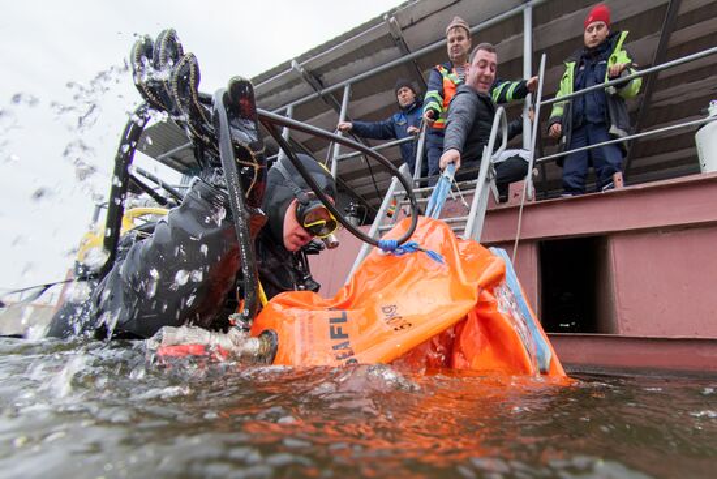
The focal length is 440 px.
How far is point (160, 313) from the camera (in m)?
1.293
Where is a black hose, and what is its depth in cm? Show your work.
Location: (236, 209)
Edges: (218, 92), (252, 319)
Size in the image = √((252 − 218)² + (319 − 92)²) = 230 px
True size ≈ 60.0 cm
Distance from the camera = focal length × true size / size in the image = 440 × 60.0 / 230 = 114.8 cm
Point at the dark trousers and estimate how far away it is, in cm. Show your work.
Location: (591, 158)
Edges: (575, 193), (605, 124)
Size in the image = √((605 − 575)² + (193 − 124)²) = 75 px
True size ≈ 42.5 cm
Distance from the camera = focal length × true size / size in the image = 440 × 42.5 / 75 = 249.3 cm
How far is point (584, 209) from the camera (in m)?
2.143
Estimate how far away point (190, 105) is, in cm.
120.2
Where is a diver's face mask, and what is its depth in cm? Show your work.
Location: (316, 217)
Edges: (300, 201), (331, 234)
Size in the image = √((331 − 300)² + (234 − 201)²) = 45 px
True size ≈ 15.0 cm
Distance from the camera = focal length × true size / size in the image = 440 × 15.0 / 45 = 146.7 cm
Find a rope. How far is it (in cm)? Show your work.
Location: (408, 249)
Edges: (378, 243), (442, 256)
Size in the image = √((442 − 378)² + (256 − 243)²) = 65 px
True size ≈ 21.4 cm
Distance from the camera = focal length × true size / size in the image = 440 × 21.4 / 65 = 144.9 cm
